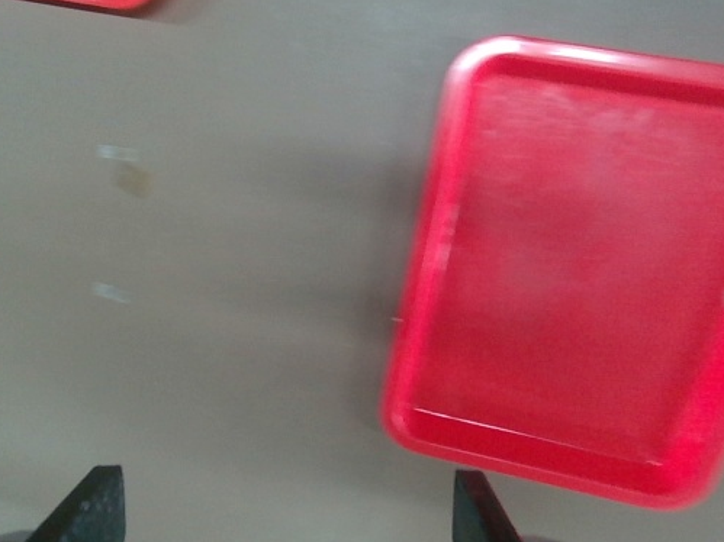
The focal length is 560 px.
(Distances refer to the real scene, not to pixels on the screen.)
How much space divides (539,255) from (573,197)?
0.05m

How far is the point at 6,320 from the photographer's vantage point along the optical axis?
546mm

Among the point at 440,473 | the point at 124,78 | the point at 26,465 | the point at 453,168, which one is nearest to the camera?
the point at 453,168

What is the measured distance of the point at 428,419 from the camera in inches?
19.44

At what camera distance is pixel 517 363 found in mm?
473

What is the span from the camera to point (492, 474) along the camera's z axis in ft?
1.68

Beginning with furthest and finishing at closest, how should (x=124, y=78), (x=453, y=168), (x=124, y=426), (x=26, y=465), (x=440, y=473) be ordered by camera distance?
(x=26, y=465), (x=124, y=426), (x=440, y=473), (x=124, y=78), (x=453, y=168)

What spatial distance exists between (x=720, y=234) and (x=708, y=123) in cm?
8.1

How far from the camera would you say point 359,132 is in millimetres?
440

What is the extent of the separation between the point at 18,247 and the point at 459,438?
1.465 ft

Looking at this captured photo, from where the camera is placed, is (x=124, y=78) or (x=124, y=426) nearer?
(x=124, y=78)

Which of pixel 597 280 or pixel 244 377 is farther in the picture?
pixel 244 377

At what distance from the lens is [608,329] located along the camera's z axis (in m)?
0.46

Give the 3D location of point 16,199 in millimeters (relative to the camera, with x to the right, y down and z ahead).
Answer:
(-322, -67, 504)

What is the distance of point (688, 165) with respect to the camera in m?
0.41

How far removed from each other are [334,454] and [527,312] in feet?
0.74

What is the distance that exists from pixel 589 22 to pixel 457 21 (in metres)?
0.09

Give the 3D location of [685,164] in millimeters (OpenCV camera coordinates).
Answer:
(231, -76, 412)

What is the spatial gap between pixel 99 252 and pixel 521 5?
1.338 feet

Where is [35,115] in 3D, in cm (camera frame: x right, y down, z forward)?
(-28.7, -13.7, 47.7)

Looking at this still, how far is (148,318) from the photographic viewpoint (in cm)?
51.9

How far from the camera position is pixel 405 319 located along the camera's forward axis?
17.66 inches

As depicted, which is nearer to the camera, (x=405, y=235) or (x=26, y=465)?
(x=405, y=235)
